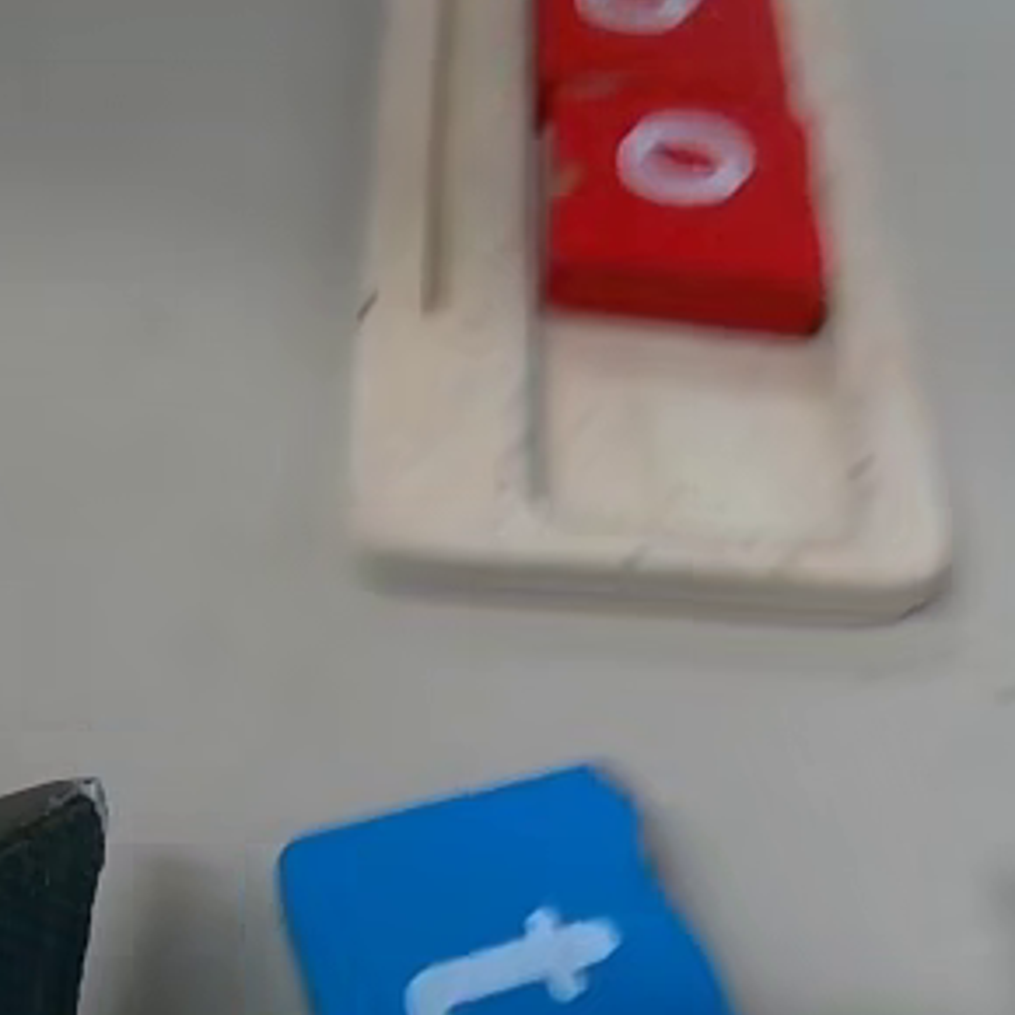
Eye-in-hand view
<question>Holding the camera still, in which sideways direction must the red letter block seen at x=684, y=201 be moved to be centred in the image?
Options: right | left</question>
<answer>left</answer>
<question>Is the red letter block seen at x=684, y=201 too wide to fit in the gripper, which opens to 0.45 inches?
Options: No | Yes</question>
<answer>Yes</answer>
